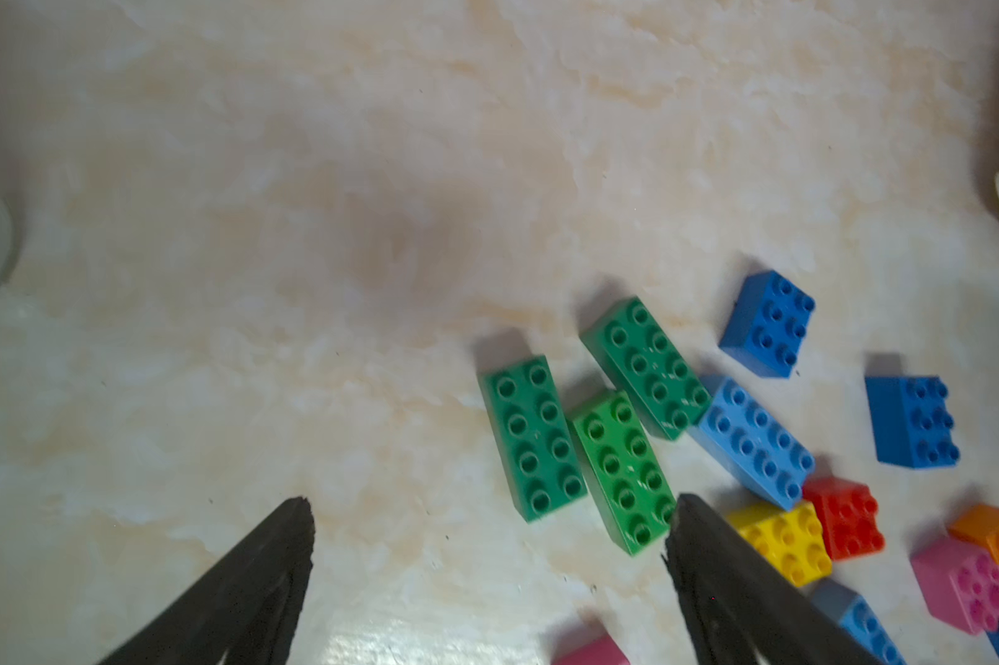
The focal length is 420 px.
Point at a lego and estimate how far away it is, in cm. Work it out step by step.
Location: (740, 434)
Endpoints: (709, 405), (801, 491)
Size in the image = √((801 − 709)² + (491 − 405)²) = 126 px
Real size ≈ 6.1 cm
Depth = focal length × real size / size in the image = 420 × 6.1 / 126 = 20.3 cm
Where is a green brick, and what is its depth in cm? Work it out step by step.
Location: (546, 483)
Endpoints: (499, 449), (567, 429)
Size in the image = √((567 − 499)² + (449 − 429)²) = 71 px
Real size ≈ 3.2 cm
Depth = focal length × real size / size in the image = 420 × 3.2 / 71 = 18.9 cm
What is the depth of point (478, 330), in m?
0.208
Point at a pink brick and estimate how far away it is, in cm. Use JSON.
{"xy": [960, 576], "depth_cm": 22.5}
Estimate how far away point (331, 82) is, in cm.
21.2
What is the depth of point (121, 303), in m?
0.178
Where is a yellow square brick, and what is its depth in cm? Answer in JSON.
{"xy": [782, 532], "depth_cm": 20.1}
